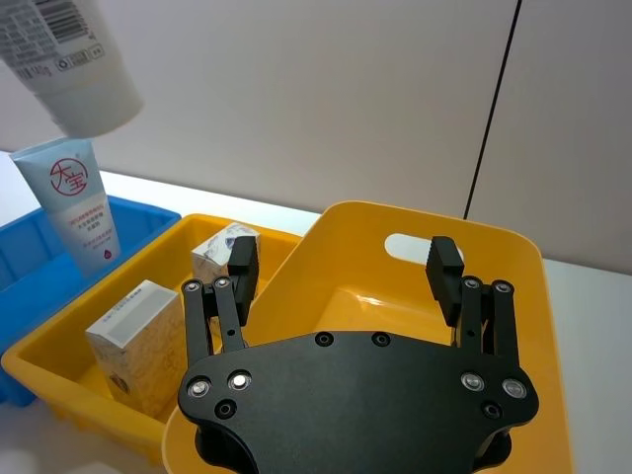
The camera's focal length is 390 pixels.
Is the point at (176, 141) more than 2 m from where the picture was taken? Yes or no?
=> No
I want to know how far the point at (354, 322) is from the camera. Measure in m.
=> 0.427 m
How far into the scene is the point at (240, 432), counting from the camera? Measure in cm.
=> 10.0 cm
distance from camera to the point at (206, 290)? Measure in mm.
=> 155 mm
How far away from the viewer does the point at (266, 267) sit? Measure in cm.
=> 45.8 cm
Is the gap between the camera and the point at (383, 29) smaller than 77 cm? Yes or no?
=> Yes
